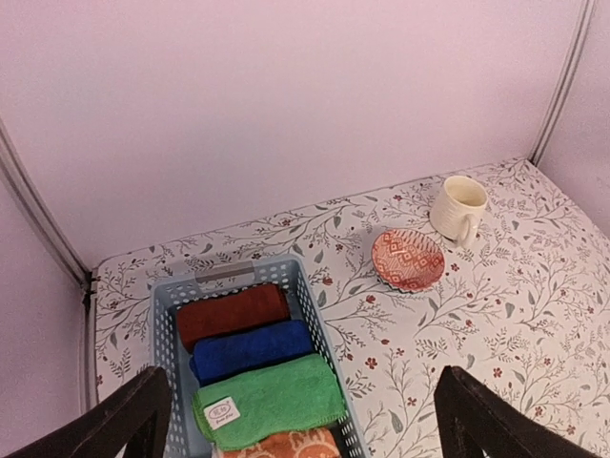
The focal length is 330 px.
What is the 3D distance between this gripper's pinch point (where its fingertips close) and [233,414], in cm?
25.2

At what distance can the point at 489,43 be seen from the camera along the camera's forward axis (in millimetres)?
496

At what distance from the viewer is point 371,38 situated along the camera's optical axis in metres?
0.43

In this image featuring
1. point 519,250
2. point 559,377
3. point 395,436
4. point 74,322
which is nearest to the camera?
point 395,436

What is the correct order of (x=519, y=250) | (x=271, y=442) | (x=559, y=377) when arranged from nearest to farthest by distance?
(x=271, y=442)
(x=559, y=377)
(x=519, y=250)

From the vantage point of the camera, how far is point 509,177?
716 millimetres

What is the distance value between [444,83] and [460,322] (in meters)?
0.43

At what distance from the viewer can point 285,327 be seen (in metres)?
0.38

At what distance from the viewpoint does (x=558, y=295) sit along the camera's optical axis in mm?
471

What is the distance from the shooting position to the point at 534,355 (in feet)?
1.31

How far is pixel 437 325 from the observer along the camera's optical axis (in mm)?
451

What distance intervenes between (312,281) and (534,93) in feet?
2.36

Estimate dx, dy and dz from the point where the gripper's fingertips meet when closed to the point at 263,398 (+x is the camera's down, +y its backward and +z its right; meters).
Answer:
(0.131, -0.213, -0.041)

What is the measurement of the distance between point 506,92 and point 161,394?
807mm

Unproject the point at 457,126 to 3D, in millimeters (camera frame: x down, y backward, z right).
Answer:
(-211, -625, 336)

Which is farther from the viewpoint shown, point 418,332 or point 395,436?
point 418,332

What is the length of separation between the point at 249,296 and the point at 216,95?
0.918 ft

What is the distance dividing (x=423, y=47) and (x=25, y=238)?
0.71 metres

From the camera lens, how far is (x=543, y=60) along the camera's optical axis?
56.4cm

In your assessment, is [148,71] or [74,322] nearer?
[148,71]

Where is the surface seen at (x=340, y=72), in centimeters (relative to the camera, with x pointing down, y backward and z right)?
(-23.4, -46.0, 5.9)

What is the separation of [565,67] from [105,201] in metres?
1.09

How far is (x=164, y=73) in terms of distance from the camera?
371 millimetres

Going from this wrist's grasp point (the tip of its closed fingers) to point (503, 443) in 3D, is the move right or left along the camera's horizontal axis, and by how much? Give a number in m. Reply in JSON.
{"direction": "right", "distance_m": 0.047}

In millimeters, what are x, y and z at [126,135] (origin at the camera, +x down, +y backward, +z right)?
(-128, -407, -251)

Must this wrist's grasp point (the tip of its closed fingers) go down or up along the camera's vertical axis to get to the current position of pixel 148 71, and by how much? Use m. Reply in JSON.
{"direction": "up", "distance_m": 0.251}
